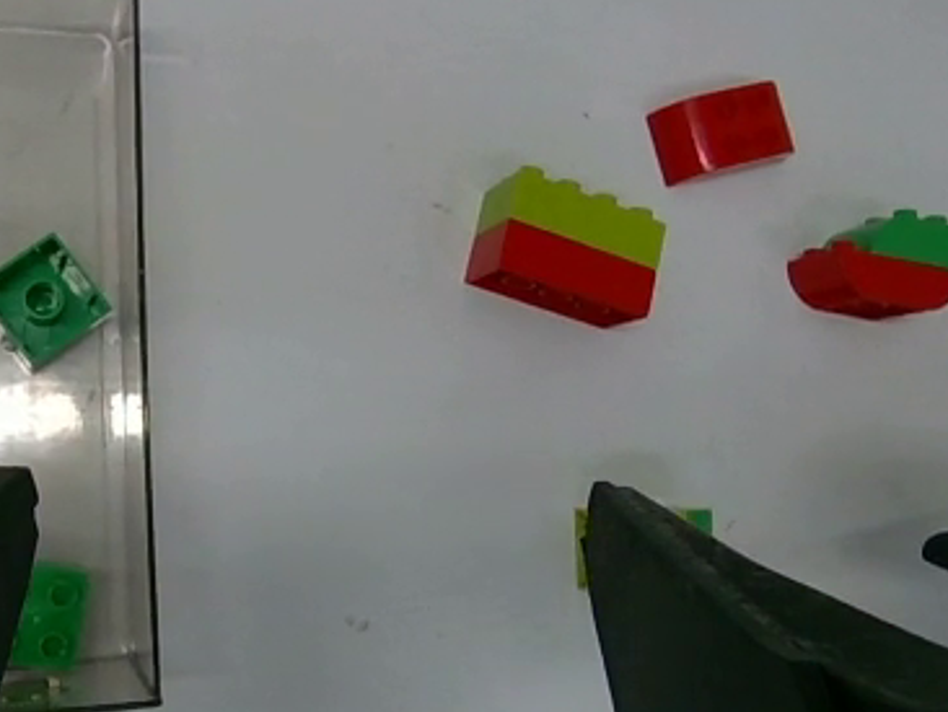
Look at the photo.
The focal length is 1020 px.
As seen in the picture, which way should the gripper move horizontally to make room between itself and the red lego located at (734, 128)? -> left
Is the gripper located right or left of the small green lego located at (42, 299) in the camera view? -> right
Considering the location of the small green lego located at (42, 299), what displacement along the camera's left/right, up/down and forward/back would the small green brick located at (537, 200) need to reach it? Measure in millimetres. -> left: 171, down: 38, back: 31
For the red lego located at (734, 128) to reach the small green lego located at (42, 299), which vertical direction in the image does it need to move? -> down
